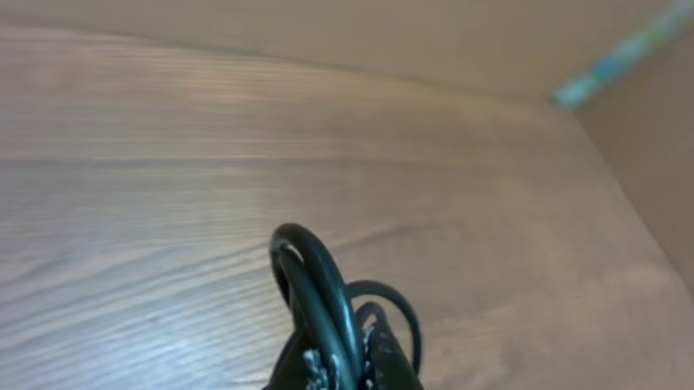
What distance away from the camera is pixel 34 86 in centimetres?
40.3

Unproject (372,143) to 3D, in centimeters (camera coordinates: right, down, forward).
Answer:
(3.4, -6.9, 58.5)

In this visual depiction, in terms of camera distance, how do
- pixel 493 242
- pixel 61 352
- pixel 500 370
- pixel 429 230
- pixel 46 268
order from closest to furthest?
pixel 61 352
pixel 46 268
pixel 500 370
pixel 429 230
pixel 493 242

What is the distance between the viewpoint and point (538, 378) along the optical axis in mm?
511

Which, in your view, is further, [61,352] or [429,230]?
[429,230]

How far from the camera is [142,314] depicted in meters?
0.349

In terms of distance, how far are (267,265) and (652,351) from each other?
0.600 meters

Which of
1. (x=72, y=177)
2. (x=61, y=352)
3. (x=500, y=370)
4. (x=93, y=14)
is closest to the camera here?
(x=61, y=352)

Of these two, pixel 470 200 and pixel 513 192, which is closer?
pixel 470 200

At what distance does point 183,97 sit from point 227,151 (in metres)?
0.079

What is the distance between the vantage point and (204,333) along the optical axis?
36.3 cm

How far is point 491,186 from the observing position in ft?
2.190

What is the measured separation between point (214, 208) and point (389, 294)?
0.661ft

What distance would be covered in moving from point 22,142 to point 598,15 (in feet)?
2.715

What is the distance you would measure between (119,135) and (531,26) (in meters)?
0.622

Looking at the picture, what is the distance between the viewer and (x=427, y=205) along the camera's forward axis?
0.576 m

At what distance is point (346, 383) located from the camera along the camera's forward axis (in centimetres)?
7.8

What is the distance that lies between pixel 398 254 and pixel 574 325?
0.286m

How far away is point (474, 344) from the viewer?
492 mm

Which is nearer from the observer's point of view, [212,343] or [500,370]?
[212,343]

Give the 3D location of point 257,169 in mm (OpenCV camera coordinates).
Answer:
(-95, -28, 475)

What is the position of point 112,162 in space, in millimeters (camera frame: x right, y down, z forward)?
(-211, -29, 401)

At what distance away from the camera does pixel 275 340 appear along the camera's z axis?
388 millimetres
